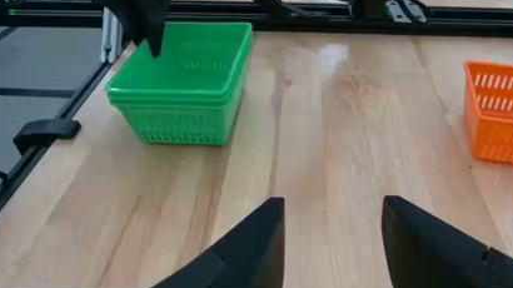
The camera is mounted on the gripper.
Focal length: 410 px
Sideways adjustment for the green basket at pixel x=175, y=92, in inches? Answer: left 4.4 inches
Distance of the green basket from the lens, in inches? Answer: 13.7 inches
